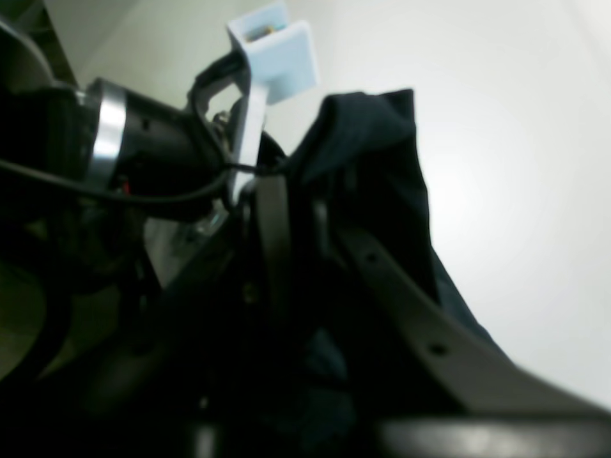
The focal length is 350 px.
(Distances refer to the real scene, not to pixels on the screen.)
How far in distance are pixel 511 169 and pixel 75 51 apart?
40.2 cm

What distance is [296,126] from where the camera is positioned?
0.29m

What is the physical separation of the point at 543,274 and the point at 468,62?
18.9 cm

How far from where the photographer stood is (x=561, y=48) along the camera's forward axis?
1.021 feet

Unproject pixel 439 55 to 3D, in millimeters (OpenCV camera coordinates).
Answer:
(117, -152, 311)

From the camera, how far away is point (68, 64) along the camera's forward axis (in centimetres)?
32.6

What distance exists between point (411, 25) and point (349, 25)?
56mm

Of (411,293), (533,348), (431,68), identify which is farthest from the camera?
(431,68)

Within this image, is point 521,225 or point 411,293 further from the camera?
point 521,225

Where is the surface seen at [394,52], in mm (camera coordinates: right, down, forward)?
(78, -157, 313)

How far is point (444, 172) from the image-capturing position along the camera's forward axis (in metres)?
0.27

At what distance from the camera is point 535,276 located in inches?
9.35

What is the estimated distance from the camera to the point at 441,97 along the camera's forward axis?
0.965ft

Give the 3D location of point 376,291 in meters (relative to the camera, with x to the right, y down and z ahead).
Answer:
(0.014, 0.013, 0.072)

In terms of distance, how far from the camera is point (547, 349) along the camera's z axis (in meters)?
0.22

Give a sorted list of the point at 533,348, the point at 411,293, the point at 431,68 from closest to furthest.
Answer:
the point at 411,293
the point at 533,348
the point at 431,68

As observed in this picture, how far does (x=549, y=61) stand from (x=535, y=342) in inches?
9.43

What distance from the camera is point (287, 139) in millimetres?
284

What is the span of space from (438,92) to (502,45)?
8.2 cm

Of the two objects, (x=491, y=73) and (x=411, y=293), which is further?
(x=491, y=73)

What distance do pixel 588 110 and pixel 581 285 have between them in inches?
5.90

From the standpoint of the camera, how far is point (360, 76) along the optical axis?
0.996ft
